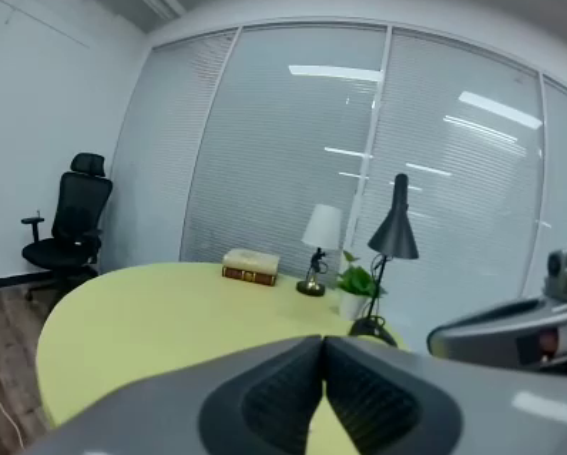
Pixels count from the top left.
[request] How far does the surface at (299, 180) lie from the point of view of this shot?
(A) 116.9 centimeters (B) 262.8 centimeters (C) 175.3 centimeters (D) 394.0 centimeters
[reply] (A) 116.9 centimeters
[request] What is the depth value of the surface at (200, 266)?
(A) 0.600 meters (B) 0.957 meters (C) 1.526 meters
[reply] (B) 0.957 meters
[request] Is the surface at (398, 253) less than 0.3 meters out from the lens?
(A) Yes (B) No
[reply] (B) No
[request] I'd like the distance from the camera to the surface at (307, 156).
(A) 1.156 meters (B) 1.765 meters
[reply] (A) 1.156 meters
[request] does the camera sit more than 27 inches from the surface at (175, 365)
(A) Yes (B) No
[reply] (B) No
